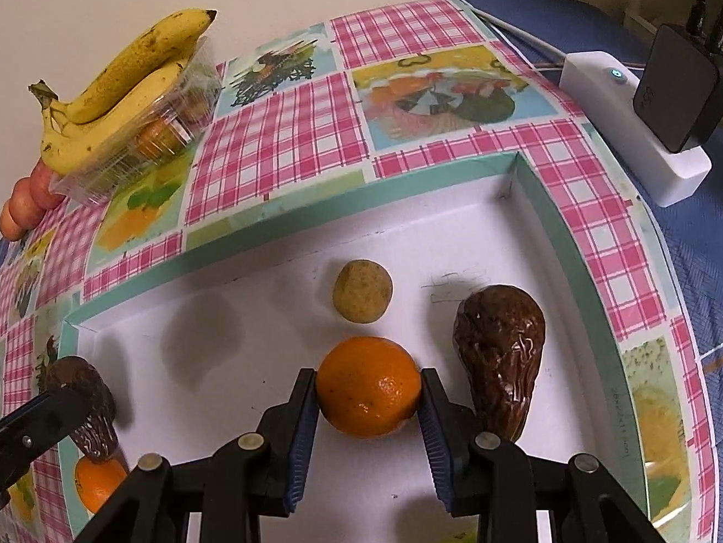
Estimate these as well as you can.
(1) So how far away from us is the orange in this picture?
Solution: About 9.9 cm.
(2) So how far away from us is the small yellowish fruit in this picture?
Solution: About 12.5 cm.
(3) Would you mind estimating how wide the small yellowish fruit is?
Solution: About 2.2 cm.
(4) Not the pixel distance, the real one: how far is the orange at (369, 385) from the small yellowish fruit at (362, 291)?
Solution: About 3.9 cm.
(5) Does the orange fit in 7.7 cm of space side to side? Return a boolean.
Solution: True
